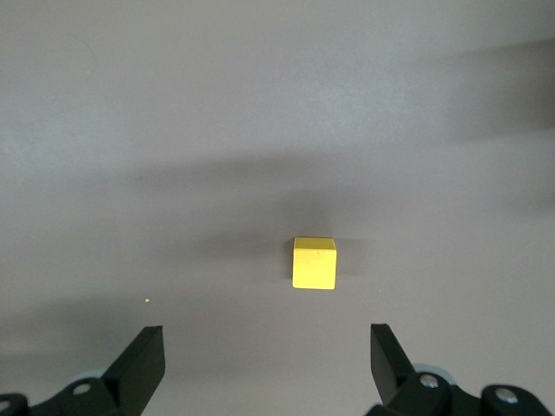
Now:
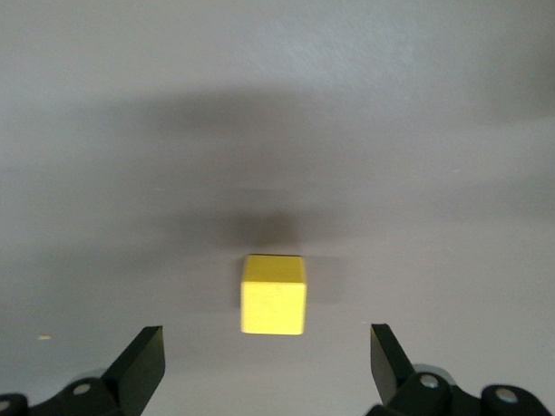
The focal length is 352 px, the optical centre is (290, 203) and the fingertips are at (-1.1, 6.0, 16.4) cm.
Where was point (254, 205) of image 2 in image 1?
[299, 201]
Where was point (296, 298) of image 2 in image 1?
[330, 261]
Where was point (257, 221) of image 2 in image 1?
[301, 212]
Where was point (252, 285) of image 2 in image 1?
[299, 251]
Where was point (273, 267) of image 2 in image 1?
[313, 242]
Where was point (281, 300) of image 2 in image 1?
[320, 262]
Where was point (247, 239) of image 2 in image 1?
[293, 226]
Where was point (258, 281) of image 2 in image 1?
[303, 248]
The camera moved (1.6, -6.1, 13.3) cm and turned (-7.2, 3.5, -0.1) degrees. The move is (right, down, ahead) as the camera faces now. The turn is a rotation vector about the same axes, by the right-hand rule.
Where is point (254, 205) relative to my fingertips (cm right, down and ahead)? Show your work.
Same point in image 1: (299, 201)
Lens distortion: small
With the camera's turn undone = (299, 201) rotated by (7.2, -3.5, 0.1) degrees = (277, 156)
Disparity in y = 156 - 205 = -49 px
Pixels from centre = 156 - 203 = -47 px
Depth = (focal length * move down - pixels from centre * move ahead) / disparity = (352 * (-6.1) - (-47) * 13.3) / (-49) = (-2147.2 - (-625.1)) / (-49) = -1522.1 / (-49) = 31.1 cm
Right of the camera = (x - centre x) * depth / focal length = (254 - 290) * 31.1 / 352 = -3.2 cm
Down from the camera = (y - centre y) * depth / focal length = (205 - 203) * 31.1 / 352 = 0.2 cm
Offset = (right, down, depth) - fingertips = (-3.2, 0.2, 31.1) - (-1.1, 6.0, 16.4) = (-2.1, -5.8, 14.7) cm
Between the fingers? no
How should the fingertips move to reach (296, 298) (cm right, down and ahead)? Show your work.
Same point in image 1: (330, 261)
Lens distortion: small
With the camera's turn undone = (330, 261) rotated by (7.2, -3.5, 0.1) degrees = (308, 216)
Disparity in y = 216 - 298 = -82 px
Pixels from centre = 216 - 203 = 13 px
Depth = (focal length * move down - pixels from centre * move ahead) / disparity = (352 * (-6.1) - 13 * 13.3) / (-82) = (-2147.2 - 172.9) / (-82) = -2320.1 / (-82) = 28.3 cm
Right of the camera = (x - centre x) * depth / focal length = (296 - 290) * 28.3 / 352 = 0.5 cm
Down from the camera = (y - centre y) * depth / focal length = (298 - 203) * 28.3 / 352 = 7.6 cm
Offset = (right, down, depth) - fingertips = (0.5, 7.6, 28.3) - (-1.1, 6.0, 16.4) = (1.6, 1.6, 11.9) cm
Between the fingers? no
